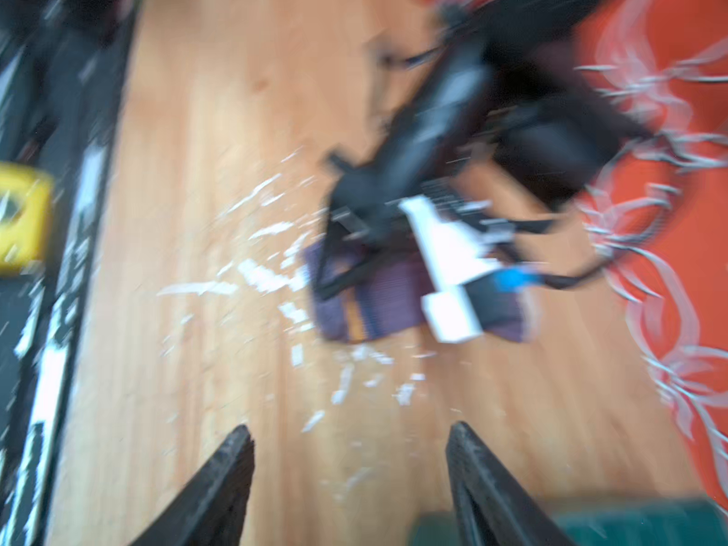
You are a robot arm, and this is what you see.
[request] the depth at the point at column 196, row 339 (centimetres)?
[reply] 21.5cm
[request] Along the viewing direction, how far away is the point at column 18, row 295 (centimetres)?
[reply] 18.0cm
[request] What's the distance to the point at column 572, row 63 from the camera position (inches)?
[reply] 7.0in
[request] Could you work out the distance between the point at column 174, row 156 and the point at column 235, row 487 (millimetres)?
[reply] 260mm
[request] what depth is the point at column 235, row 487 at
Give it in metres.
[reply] 0.081m
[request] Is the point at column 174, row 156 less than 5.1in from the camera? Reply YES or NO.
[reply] NO
